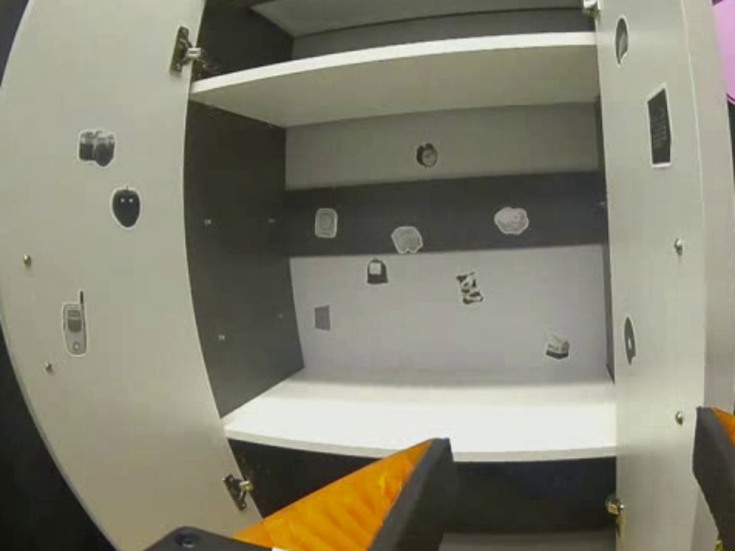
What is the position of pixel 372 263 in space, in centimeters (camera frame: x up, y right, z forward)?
(2.1, 0.8, 78.0)

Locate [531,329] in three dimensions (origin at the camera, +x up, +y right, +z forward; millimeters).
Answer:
(-98, 250, 731)

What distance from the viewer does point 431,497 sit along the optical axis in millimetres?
113

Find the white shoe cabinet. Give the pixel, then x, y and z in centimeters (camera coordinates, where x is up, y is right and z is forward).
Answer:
(409, 77), at (23.8, 3.4, 49.4)

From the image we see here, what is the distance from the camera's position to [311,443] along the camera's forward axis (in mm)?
573

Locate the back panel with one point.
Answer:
[447, 310]

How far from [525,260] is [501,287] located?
0.062 meters

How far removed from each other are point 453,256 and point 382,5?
1.414 feet

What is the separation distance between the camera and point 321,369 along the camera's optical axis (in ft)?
2.789

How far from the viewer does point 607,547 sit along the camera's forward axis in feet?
1.752

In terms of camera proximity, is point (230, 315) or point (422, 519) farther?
point (230, 315)

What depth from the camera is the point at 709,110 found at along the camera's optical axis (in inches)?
5.67

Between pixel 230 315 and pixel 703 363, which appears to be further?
pixel 230 315

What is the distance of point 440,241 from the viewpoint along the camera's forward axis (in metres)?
0.738

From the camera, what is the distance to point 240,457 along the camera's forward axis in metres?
0.624

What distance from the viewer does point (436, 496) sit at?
117mm

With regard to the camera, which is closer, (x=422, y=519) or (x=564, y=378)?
(x=422, y=519)

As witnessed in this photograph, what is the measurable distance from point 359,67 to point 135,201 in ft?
0.946

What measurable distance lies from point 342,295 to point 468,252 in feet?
0.735
